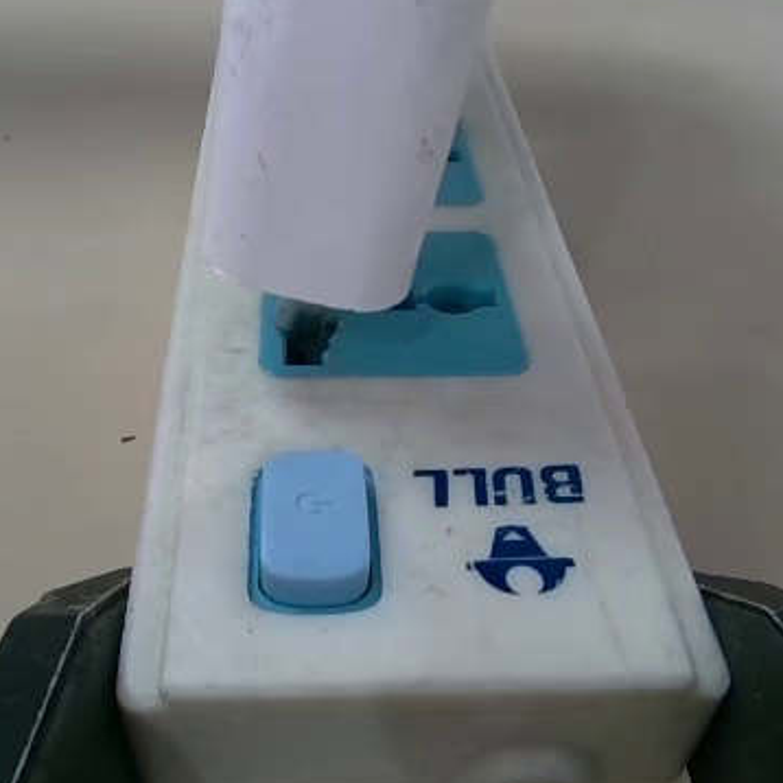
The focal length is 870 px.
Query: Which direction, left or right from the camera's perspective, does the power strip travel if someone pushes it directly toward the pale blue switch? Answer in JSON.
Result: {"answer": "left"}
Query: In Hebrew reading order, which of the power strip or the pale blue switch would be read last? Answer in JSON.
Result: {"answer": "the pale blue switch"}
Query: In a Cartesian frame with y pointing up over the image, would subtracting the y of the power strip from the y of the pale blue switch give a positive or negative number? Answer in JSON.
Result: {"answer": "positive"}
